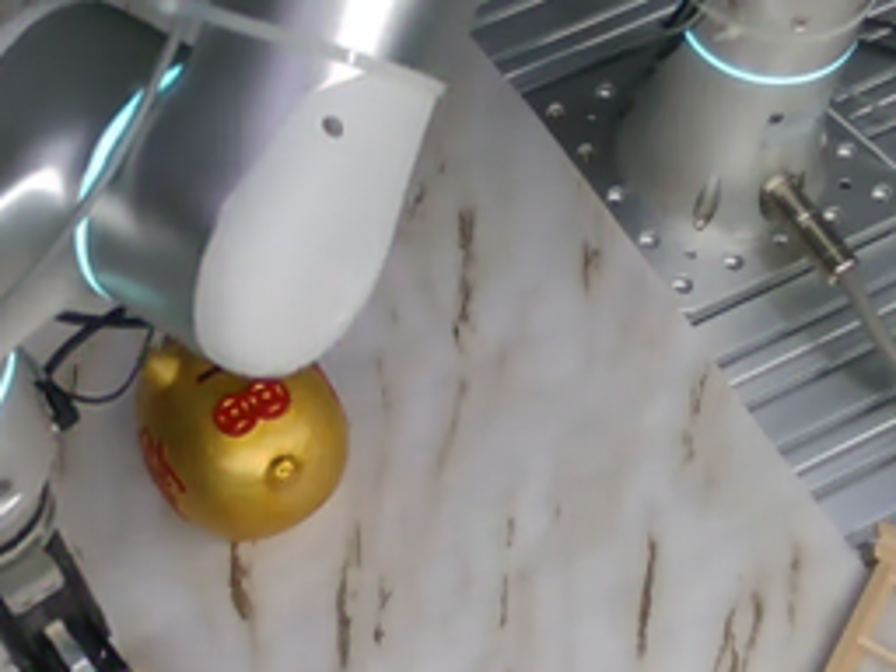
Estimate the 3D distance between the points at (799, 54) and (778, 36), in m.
0.02
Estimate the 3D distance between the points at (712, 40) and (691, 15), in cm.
2.4
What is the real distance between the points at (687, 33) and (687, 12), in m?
0.01
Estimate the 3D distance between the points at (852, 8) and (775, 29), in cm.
4.9
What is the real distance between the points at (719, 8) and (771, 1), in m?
0.04
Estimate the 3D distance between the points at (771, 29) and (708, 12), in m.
0.05
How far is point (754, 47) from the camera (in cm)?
105.4
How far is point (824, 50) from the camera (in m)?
1.06
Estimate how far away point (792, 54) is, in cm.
105.3
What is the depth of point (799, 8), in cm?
101.7
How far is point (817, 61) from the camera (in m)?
1.06
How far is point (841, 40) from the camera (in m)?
1.06
